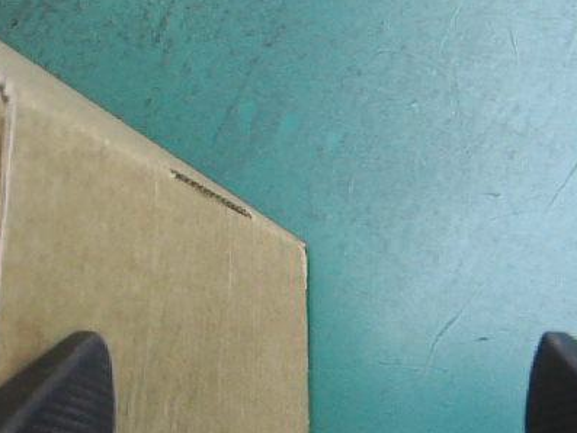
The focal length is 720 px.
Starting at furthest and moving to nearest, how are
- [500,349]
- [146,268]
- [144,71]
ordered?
[144,71]
[500,349]
[146,268]

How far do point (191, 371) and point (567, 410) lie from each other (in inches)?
3.75

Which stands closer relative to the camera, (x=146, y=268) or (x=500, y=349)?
(x=146, y=268)

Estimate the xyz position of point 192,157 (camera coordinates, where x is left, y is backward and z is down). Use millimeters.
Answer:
(41, -311, -26)

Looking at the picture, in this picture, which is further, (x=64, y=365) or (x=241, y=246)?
(x=241, y=246)

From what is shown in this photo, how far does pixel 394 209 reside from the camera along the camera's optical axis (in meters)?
0.28

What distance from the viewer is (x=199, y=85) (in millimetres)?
317

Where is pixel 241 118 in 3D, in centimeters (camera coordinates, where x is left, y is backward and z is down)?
(2.0, -30.9, -4.2)

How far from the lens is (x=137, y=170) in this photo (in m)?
0.15

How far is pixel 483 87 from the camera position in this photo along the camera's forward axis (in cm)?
28.7

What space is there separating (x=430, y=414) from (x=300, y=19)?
0.17 m

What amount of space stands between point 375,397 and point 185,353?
12.1 cm

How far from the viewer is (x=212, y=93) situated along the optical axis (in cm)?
31.5

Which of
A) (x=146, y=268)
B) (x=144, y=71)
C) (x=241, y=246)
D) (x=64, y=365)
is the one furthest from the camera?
(x=144, y=71)

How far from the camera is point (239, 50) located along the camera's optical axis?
1.038 ft

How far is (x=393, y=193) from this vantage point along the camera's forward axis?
28.7 cm

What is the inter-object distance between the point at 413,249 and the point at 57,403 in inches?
7.79

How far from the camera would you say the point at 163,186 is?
0.534 ft

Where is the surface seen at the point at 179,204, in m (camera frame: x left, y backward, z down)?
(0.026, -0.170, -0.003)

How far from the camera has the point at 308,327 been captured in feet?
0.93

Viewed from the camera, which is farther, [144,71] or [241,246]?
[144,71]

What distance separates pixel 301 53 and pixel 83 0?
111 mm

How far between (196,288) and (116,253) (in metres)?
0.04
